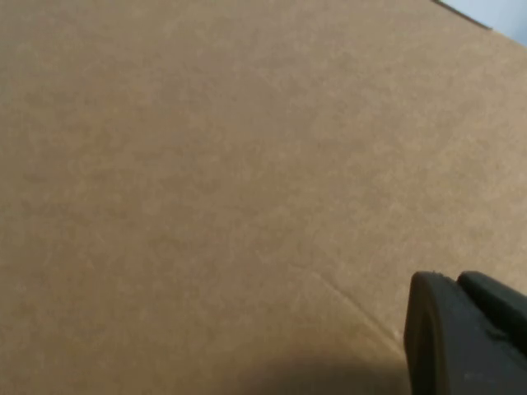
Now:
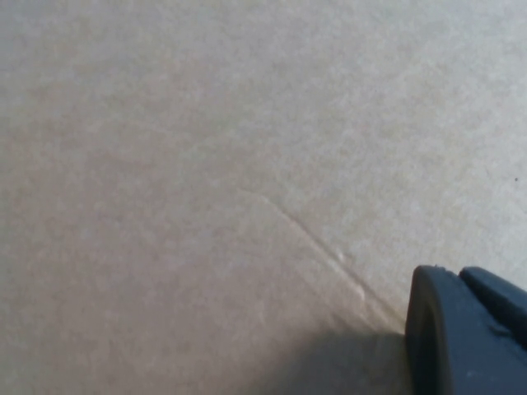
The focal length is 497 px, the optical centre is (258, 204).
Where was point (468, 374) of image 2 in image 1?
on the gripper
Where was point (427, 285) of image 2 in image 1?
on the gripper
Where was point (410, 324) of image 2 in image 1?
on the gripper
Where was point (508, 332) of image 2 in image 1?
on the gripper
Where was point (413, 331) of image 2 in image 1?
on the gripper
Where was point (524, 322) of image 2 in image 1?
on the gripper
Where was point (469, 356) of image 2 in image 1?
on the gripper
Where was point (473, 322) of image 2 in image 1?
on the gripper
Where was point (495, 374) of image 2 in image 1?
on the gripper
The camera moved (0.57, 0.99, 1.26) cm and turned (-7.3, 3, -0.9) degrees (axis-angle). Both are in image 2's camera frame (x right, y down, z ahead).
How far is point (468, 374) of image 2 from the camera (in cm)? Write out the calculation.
In image 1: it moves with the camera, so can't triangulate
Depth by eye ≈ 7.5 cm
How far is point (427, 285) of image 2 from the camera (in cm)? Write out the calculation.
In image 1: it moves with the camera, so can't triangulate
Depth by eye ≈ 10.7 cm
